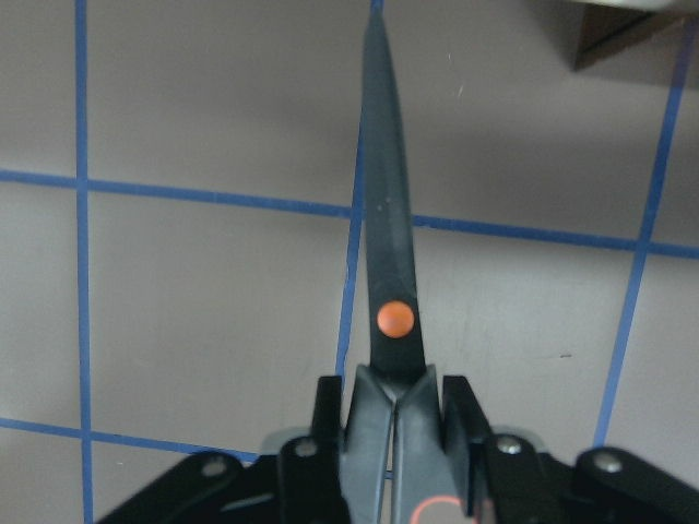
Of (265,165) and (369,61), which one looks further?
(265,165)

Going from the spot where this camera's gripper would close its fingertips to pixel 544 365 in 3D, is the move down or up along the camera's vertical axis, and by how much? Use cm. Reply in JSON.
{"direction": "down", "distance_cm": 3.3}

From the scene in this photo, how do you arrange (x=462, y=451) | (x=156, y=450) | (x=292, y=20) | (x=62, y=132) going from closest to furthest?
1. (x=462, y=451)
2. (x=292, y=20)
3. (x=62, y=132)
4. (x=156, y=450)

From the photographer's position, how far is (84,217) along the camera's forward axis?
0.445 m

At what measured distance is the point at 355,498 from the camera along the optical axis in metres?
0.144

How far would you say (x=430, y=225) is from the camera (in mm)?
426

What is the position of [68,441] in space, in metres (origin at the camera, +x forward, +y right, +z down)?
(0.483, -0.274, 0.173)

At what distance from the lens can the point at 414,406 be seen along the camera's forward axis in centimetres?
14.4

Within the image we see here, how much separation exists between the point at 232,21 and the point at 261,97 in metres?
0.064

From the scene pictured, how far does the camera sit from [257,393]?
46.1 centimetres

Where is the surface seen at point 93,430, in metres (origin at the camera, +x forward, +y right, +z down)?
(0.479, -0.248, 0.162)

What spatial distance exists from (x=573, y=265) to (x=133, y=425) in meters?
0.423

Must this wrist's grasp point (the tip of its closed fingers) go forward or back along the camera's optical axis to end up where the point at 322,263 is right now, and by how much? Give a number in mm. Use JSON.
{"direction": "forward", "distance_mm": 277}

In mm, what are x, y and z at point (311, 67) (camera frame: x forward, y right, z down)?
(411, -35, -158)

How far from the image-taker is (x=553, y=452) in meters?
0.453

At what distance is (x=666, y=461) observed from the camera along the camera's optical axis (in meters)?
0.448

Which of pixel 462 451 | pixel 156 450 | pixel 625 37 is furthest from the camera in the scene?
pixel 156 450

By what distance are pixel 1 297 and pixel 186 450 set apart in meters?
0.221

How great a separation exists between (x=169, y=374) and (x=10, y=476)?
0.202 m

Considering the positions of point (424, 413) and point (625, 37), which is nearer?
point (424, 413)

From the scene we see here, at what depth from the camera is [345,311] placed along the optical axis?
0.443m

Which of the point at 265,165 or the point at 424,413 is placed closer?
the point at 424,413

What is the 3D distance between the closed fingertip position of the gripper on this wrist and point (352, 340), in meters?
0.287

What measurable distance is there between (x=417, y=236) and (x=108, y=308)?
28.5 cm

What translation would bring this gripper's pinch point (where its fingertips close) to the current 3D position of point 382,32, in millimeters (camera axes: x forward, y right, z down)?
(3, -3, -133)

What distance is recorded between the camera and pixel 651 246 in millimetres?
418

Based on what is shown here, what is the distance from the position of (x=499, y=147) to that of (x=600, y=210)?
0.098 metres
